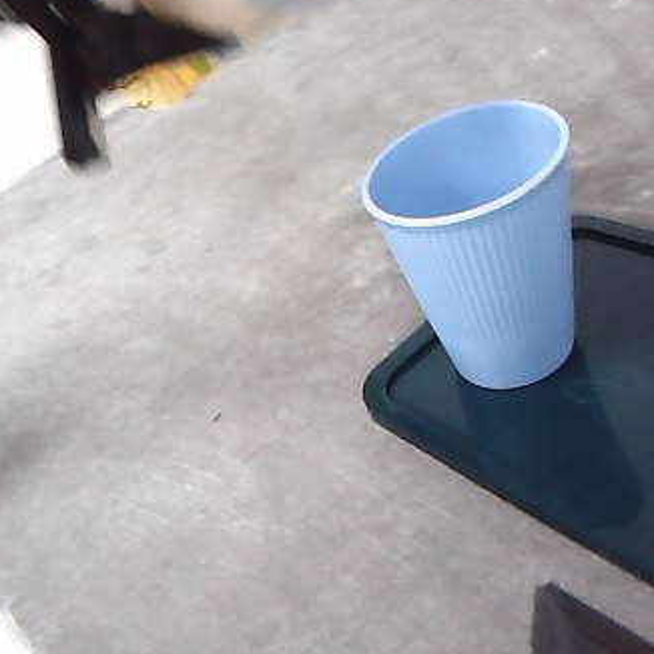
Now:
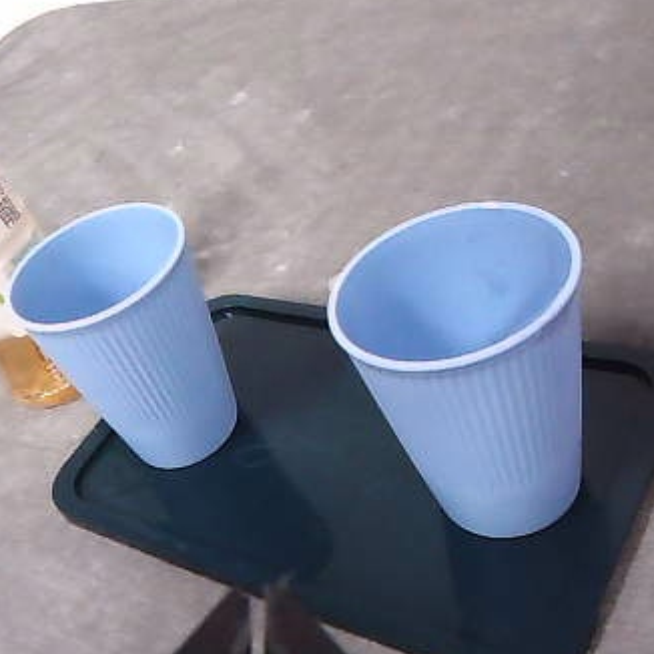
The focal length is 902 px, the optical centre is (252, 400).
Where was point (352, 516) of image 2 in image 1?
out of view
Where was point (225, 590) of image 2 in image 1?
[531, 523]
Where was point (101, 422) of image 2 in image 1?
[423, 329]
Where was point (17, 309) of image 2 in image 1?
[372, 197]
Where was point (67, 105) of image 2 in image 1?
out of view
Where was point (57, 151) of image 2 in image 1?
[407, 46]
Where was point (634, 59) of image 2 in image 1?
out of view
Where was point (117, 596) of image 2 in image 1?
[416, 503]
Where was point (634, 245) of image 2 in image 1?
out of view
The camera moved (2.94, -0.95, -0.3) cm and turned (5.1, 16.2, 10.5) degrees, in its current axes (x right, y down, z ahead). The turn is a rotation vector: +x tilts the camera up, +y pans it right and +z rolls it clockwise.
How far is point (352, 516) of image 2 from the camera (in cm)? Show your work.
In image 1: out of view, so can't triangulate
Depth by eye ≈ 37.8 cm
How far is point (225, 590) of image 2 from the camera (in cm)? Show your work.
In image 1: (531, 523)
Lens distortion: small
With the camera's turn undone = (531, 523) rotated by (-5.1, -16.2, -10.5) degrees = (295, 570)
Parallax in x = 295 − 225 = 70 px
Pixels from centre = 295 − 252 = 43 px
Depth = (focal length × move right − pixels from centre × move ahead) / parallax = (902 × 2.94 − 43 × (-0.3)) / 70 = (2651.88 − (-12.9)) / 70 = 2664.78 / 70 = 38.1 cm
